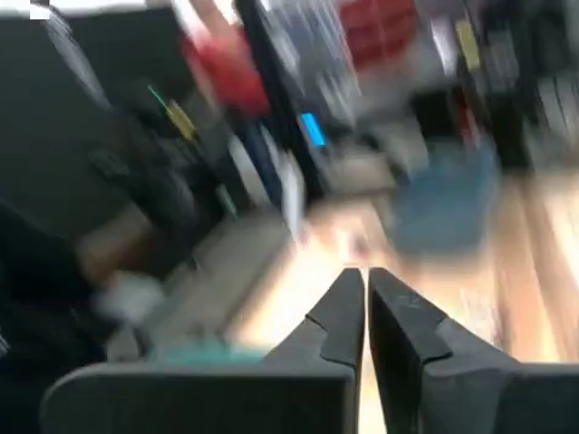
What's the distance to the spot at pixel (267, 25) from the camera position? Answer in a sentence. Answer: Measured from the camera, the spot at pixel (267, 25) is 64.9 cm away.
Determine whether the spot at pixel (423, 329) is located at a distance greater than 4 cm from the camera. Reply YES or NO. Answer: YES.
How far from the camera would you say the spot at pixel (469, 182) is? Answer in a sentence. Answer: The estimated depth of the spot at pixel (469, 182) from the camera is 59.7 cm.
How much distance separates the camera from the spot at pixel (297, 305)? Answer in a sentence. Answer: The spot at pixel (297, 305) is at a depth of 50.9 cm.
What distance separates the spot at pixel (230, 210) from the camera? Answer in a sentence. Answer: The distance between the lens and the spot at pixel (230, 210) is 91.1 cm.
